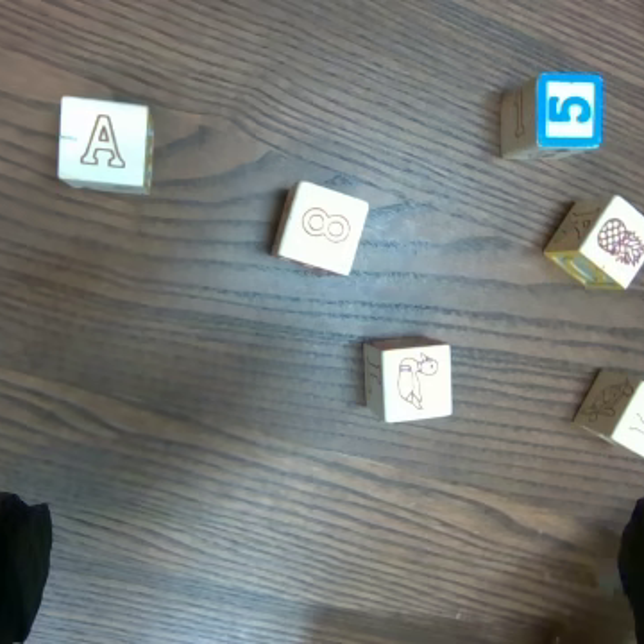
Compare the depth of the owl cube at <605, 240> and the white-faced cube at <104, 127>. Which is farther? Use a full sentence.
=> When the owl cube at <605, 240> and the white-faced cube at <104, 127> are compared by camera distance, the farther is the owl cube.
